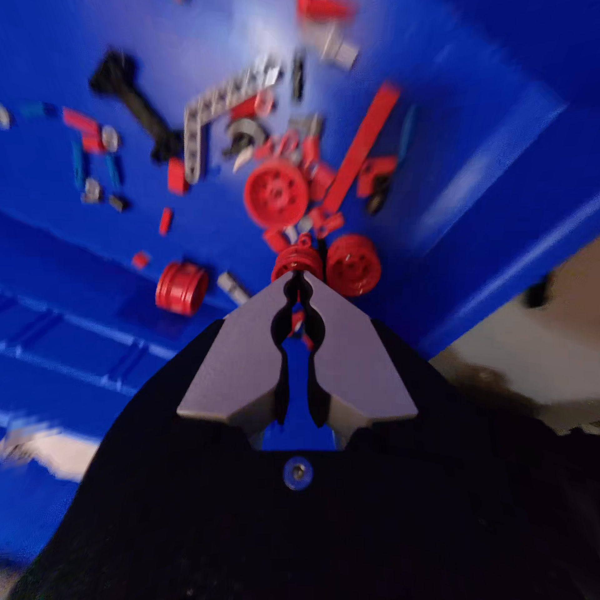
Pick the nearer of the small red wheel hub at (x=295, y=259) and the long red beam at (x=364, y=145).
The long red beam.

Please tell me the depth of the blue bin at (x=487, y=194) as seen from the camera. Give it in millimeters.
About 126 millimetres.

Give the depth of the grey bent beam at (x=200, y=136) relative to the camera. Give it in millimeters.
About 120 millimetres.

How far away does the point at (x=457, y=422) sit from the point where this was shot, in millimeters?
About 63 millimetres.

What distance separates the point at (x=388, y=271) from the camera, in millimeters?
About 160 millimetres.

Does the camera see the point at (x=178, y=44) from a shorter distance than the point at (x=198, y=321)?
Yes.

